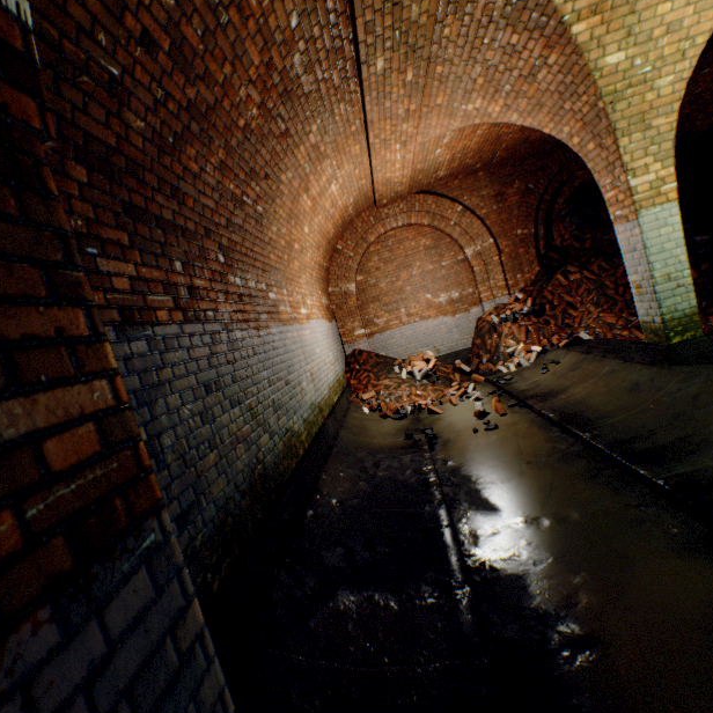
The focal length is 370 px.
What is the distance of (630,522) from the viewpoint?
2.79 m

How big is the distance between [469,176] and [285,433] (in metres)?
8.41

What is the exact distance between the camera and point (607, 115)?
409cm

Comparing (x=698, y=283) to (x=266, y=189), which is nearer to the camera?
(x=266, y=189)

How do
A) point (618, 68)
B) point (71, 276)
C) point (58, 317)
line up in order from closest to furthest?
point (58, 317) < point (71, 276) < point (618, 68)

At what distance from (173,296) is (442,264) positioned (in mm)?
8485

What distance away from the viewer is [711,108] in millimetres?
7450

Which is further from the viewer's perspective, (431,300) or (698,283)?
(431,300)

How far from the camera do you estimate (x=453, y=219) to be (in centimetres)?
939

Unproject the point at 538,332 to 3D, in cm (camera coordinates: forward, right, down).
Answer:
(807, 399, -52)

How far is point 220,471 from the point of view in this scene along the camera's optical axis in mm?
2621

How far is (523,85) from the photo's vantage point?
4560mm

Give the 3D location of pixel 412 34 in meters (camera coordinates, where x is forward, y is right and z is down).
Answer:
(3.81, 0.59, -3.35)

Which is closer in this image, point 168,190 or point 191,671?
point 191,671

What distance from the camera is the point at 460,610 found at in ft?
7.56

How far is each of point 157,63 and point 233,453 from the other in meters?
2.68

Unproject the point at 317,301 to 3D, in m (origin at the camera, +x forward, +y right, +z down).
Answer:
(7.99, -0.83, -1.19)

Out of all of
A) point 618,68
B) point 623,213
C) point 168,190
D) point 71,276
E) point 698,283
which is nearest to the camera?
point 71,276

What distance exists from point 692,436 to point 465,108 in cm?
507

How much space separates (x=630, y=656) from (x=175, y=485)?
2.56m

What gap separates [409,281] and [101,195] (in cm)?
861

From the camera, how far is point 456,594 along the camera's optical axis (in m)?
2.44

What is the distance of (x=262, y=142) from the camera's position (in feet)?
13.0
